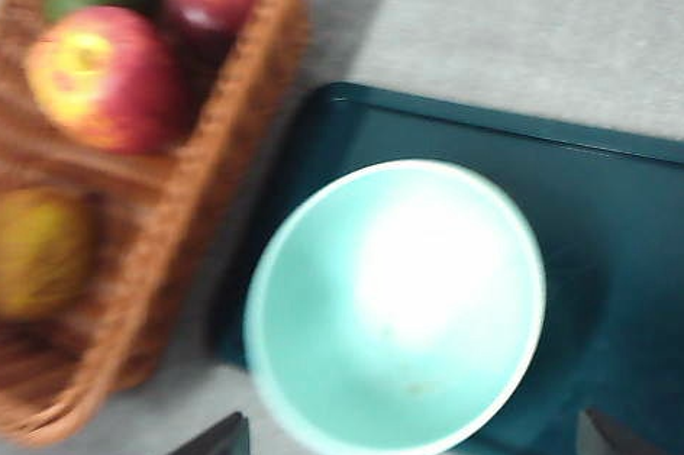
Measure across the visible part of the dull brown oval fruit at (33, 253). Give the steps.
True span ≈ 6.8 cm
Edge pixels: (25, 320), (42, 188)
Span in pixels = √((42 − 25)² + (320 − 188)²) = 133 px
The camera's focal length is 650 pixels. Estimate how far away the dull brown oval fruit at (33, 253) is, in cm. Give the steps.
Depth = focal length × true span / span in pixels = 650 × 6.8 / 133 = 33.2 cm
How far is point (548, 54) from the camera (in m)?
0.332
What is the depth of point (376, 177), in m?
0.288
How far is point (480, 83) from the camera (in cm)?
33.9
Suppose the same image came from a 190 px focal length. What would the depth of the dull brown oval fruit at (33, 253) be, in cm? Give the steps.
Depth = focal length × true span / span in pixels = 190 × 6.8 / 133 = 9.7 cm
